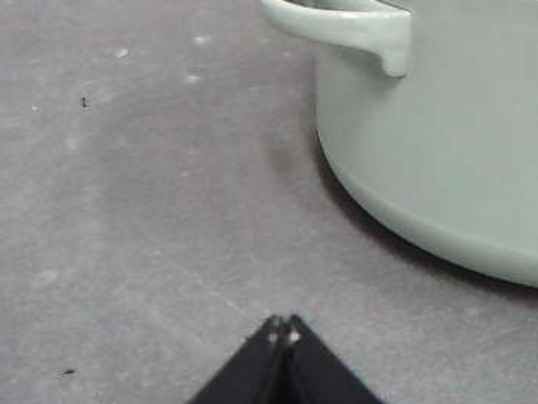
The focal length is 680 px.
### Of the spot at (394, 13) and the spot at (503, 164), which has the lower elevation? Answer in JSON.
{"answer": "spot at (503, 164)"}

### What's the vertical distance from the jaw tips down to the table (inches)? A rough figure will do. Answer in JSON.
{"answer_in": 4}

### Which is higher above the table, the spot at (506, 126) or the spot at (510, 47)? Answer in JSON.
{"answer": "spot at (510, 47)"}

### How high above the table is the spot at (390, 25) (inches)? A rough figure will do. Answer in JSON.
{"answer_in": 5}

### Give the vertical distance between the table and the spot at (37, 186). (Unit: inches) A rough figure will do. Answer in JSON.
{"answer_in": 0}

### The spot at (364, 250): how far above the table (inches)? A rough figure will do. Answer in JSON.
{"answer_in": 0}

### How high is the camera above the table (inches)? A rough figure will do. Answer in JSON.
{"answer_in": 8}

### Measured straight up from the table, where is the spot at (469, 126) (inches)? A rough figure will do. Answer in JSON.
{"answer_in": 3}

